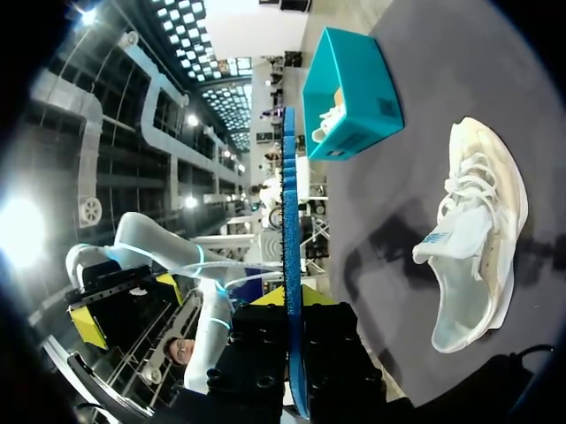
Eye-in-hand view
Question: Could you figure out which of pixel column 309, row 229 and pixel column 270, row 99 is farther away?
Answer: Pixel column 270, row 99, I'd say.

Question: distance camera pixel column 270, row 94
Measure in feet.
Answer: I'd say 18.6 feet.

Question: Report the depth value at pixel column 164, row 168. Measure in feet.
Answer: Somewhere near 16.0 feet.

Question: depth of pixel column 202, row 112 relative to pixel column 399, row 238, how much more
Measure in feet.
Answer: I'd say 19.1 feet.

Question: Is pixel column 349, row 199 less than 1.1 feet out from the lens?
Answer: No.

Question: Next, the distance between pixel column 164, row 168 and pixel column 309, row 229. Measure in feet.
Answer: 17.1 feet

